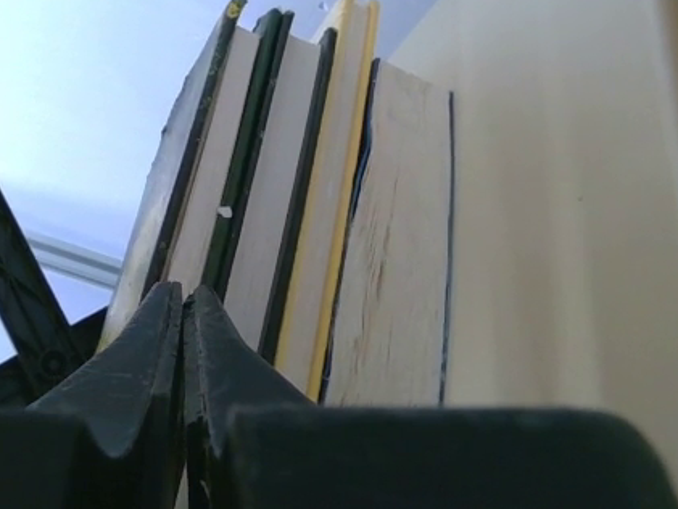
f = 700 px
<question>How far is the point at (x=590, y=496) from where the picture was taken, in meters?</question>
<answer>0.035 m</answer>
<question>What's the camera's distance to the point at (x=421, y=292), in meters?</question>
<answer>0.195 m</answer>
<question>The point at (x=590, y=496) and the point at (x=99, y=387): distance, in meters?</question>
<answer>0.066 m</answer>
